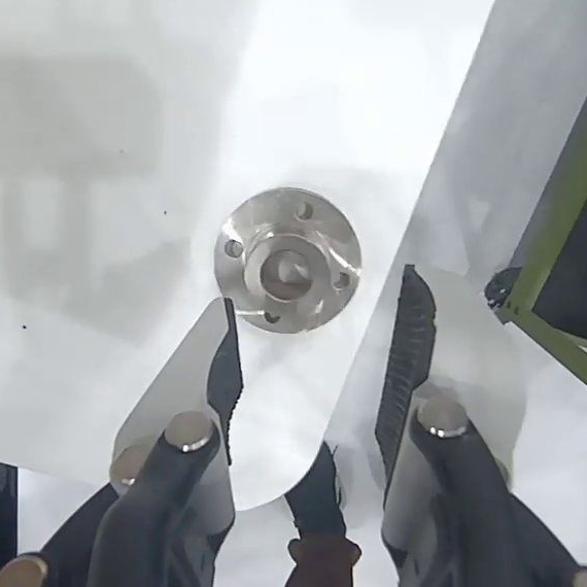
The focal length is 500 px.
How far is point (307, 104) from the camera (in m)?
0.176
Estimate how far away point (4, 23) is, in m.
0.164
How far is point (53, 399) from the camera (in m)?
0.212
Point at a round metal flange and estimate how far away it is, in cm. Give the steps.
Position in the image: (286, 251)
Endpoints: (236, 209), (339, 311)
Size in the image = sqrt((339 - 236)^2 + (311 - 209)^2) = 145 px
Actual size: about 5.5 cm
Distance = focal length * actual size / size in the image = 500 * 5.5 / 145 = 19.0 cm
